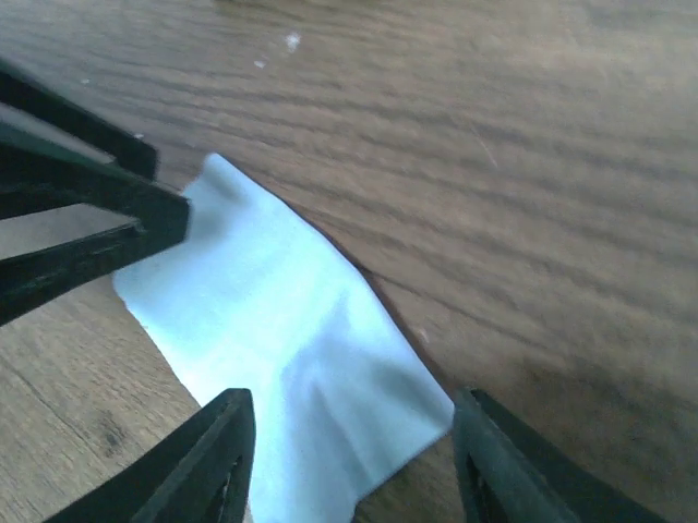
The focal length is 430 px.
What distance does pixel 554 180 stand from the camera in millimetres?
130

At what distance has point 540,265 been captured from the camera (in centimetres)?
12.2

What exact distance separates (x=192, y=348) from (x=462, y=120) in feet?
0.408

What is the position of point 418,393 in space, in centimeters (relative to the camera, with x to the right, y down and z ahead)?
(2.0, 3.7, 12.0)

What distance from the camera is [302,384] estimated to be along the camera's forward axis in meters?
0.132

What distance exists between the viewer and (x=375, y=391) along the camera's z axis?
124mm

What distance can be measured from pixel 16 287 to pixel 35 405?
80 millimetres

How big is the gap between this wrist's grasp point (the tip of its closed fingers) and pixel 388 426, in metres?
0.029

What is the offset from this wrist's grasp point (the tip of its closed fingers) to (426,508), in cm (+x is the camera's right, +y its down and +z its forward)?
(1.9, 3.0, 1.5)

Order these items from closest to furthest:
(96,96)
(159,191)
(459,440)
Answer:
(459,440), (159,191), (96,96)

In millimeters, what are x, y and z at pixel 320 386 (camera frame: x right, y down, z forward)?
(-8, 38, 130)

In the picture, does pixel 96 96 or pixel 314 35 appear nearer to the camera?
pixel 314 35

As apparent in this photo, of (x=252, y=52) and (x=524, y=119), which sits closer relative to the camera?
(x=524, y=119)

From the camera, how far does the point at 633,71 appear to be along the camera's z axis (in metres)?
0.134

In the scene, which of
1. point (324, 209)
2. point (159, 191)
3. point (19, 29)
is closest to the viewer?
point (159, 191)

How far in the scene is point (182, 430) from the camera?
72 mm

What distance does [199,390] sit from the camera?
0.144 m

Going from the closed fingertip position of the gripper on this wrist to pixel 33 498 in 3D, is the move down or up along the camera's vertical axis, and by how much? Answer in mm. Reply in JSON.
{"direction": "down", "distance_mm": 50}

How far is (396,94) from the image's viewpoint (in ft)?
0.529

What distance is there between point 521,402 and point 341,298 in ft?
0.197

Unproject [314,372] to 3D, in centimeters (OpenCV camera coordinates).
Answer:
(-1.0, 3.4, 13.2)

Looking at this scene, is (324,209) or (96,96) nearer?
(324,209)

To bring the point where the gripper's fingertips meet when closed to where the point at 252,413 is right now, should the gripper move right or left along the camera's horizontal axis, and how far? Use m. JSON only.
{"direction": "left", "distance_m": 0.023}

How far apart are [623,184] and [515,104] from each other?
44mm

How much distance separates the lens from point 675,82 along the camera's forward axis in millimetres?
128

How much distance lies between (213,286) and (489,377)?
100 millimetres
